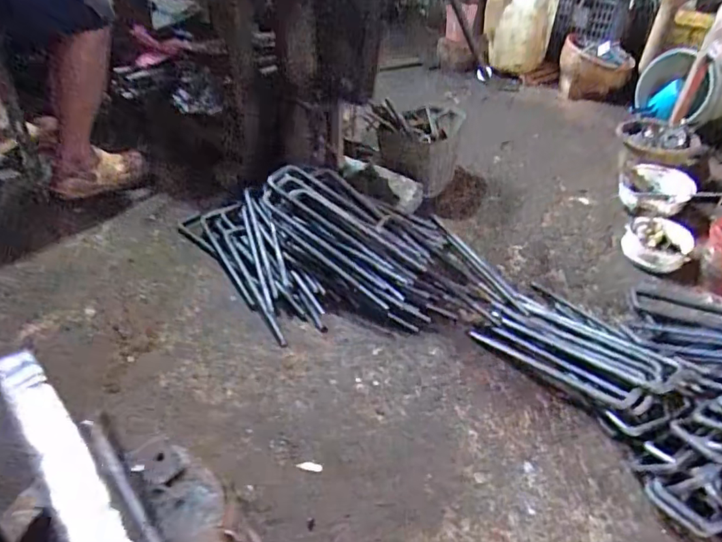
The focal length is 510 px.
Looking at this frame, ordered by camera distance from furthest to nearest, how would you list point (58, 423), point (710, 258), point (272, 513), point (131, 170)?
point (131, 170), point (710, 258), point (272, 513), point (58, 423)

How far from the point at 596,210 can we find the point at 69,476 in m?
1.51

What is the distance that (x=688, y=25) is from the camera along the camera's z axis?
196.2 cm

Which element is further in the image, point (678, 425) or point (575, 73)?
point (575, 73)

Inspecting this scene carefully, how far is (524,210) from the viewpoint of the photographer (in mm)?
1542

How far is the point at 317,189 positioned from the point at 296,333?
1.175 feet

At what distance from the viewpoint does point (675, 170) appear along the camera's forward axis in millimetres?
1523

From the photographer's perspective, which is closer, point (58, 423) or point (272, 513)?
point (58, 423)

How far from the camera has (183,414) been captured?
3.121 feet

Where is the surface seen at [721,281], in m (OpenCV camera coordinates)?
(0.912, 0.026, 1.231)

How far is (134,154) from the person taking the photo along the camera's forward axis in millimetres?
1638

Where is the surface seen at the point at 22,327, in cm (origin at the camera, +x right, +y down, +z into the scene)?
(-71.0, 11.8, 110.5)

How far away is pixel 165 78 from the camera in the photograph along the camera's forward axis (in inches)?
57.15

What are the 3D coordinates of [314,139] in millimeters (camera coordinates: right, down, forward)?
(-127, -360, 1391)

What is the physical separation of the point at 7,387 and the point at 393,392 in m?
0.64

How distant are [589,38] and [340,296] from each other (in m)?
1.85

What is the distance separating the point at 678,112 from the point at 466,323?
45.90 inches

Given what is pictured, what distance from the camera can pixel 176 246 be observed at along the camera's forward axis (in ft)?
4.51

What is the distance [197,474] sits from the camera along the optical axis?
25.52 inches

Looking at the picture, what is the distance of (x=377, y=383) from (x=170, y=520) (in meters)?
0.49

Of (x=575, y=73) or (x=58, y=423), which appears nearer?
(x=58, y=423)

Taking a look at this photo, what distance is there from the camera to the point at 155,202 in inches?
59.95

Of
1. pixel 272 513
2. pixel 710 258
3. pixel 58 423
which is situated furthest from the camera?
pixel 710 258
